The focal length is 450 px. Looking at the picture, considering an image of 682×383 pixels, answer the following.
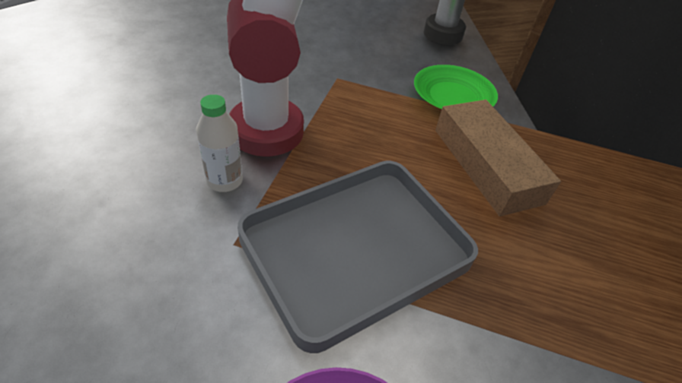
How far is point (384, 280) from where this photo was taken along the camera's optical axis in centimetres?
56.0

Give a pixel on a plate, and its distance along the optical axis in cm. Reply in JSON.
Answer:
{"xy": [453, 86], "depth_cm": 86.9}

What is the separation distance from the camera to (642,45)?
91.8 cm

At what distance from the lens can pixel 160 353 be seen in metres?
0.478

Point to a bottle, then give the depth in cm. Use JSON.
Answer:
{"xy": [219, 145], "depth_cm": 57.6}

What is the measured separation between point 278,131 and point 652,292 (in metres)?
0.563

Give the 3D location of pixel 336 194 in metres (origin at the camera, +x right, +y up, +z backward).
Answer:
(-0.006, -0.005, -0.651)

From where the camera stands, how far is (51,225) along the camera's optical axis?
577 mm

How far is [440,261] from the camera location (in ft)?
1.922

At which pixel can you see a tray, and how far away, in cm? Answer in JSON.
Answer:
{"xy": [352, 252], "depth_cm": 58.4}

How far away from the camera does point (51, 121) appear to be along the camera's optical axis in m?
0.709

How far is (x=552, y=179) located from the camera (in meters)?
0.638

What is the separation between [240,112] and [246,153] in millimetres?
69

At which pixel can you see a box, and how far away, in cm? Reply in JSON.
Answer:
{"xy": [496, 157], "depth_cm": 66.0}

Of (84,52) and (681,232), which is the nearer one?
(681,232)

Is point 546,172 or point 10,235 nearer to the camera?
point 10,235

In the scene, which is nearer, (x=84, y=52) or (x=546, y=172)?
(x=546, y=172)

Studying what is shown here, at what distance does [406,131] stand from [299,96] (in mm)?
206

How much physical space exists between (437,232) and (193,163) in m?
0.374

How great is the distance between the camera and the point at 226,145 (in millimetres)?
581

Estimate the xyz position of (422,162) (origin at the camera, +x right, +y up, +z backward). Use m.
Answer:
(0.131, 0.047, -0.719)
